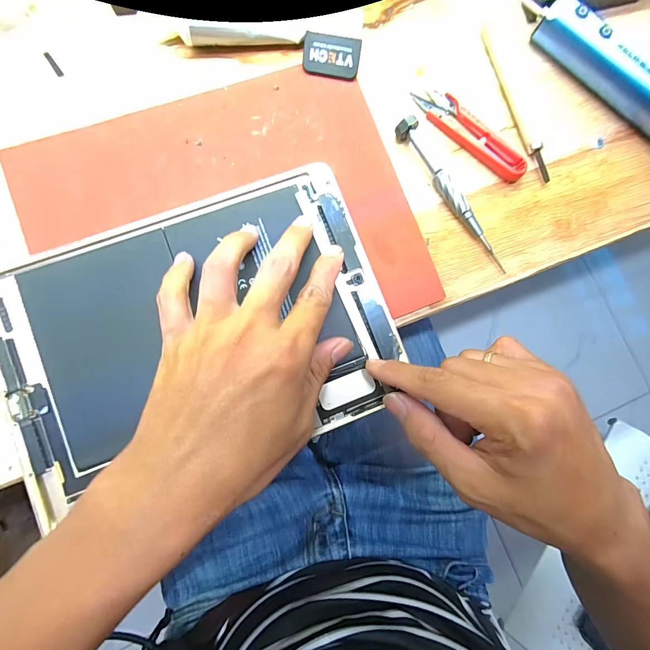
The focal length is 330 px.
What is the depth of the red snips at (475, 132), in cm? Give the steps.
Opposite edges: (409, 92), (514, 182)
True size parallel to the image plane ≈ 10.2 cm
Apparent size = sqrt((514 - 409)^2 + (182 - 92)^2) = 138 px
Depth = focal length * true size / apparent size = 330 * 10.2 / 138 = 24.4 cm
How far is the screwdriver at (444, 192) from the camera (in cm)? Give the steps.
Opposite edges: (407, 116), (504, 274)
True size parallel to the image plane ≈ 13.1 cm
Apparent size = sqrt((504 - 407)^2 + (274 - 116)^2) = 185 px
Depth = focal length * true size / apparent size = 330 * 13.1 / 185 = 23.4 cm
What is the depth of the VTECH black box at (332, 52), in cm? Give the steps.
Opposite edges: (303, 52), (359, 60)
True size parallel to the image plane ≈ 4.1 cm
Apparent size = sqrt((359 - 303)^2 + (60 - 52)^2) = 57 px
Depth = focal length * true size / apparent size = 330 * 4.1 / 57 = 23.7 cm
